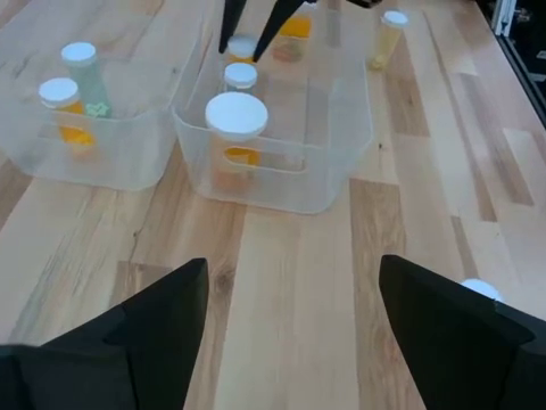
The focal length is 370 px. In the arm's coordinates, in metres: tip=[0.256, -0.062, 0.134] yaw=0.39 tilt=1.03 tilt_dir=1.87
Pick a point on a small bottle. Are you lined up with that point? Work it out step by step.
Small bottle: pixel (236, 113)
Where the gripper would land if lowered straight down: (243, 389)
Offset right in the image: about -0.017 m
Offset up in the image: about 0.165 m
Image right, in the arm's axes = (cos(yaw), sin(yaw)) = (cos(0.39), sin(0.39)) = (0.925, 0.380)
Image up, in the arm's axes = (-sin(yaw), cos(yaw)) = (-0.380, 0.925)
Move = offset right * image right + offset up * image up = -0.017 * (0.925, 0.380) + 0.165 * (-0.380, 0.925) = (-0.078, 0.146) m
New position = tip + move = (0.256, -0.062) + (-0.078, 0.146) = (0.178, 0.084) m
Length of the move = sqrt((-0.078)^2 + 0.146^2) = 0.166 m
Lined up (within 0.02 m)? 0.166 >= 0.02, so no
